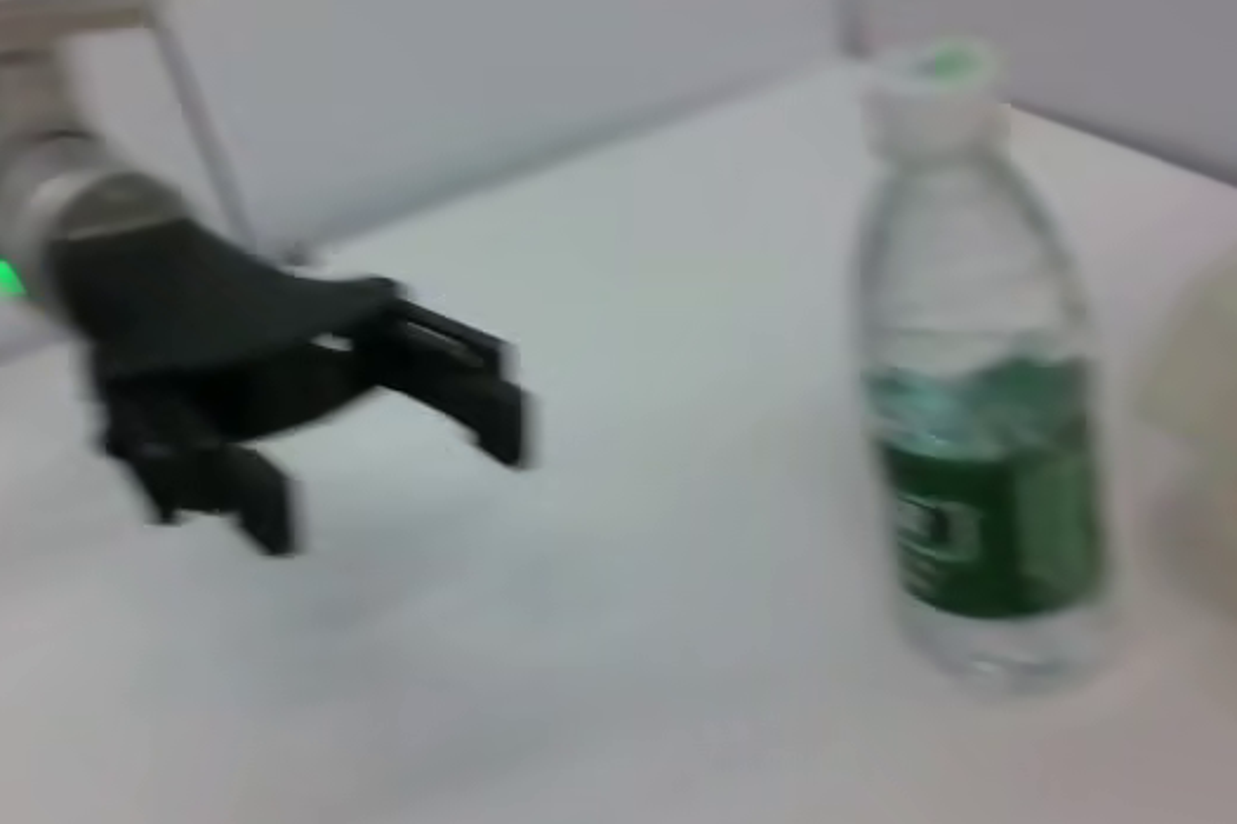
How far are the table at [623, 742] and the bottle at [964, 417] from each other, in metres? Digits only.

0.142

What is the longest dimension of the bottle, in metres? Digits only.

0.185

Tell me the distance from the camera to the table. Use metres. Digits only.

0.431

